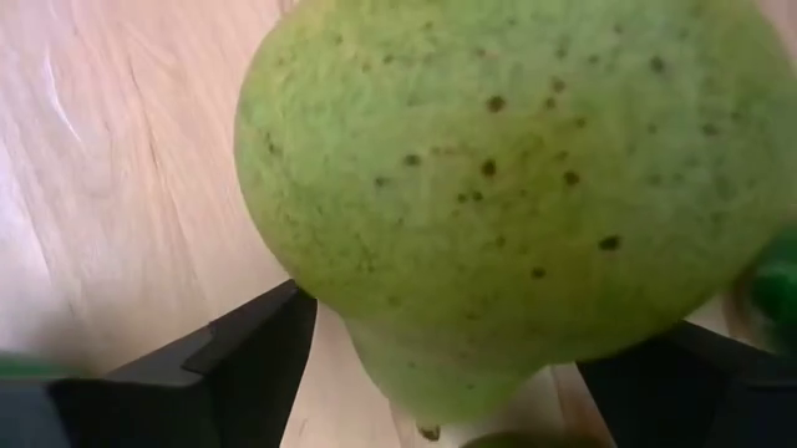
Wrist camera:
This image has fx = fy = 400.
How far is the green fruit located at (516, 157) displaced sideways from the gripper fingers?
0.3 cm right
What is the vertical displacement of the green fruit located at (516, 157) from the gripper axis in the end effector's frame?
4.7 cm up
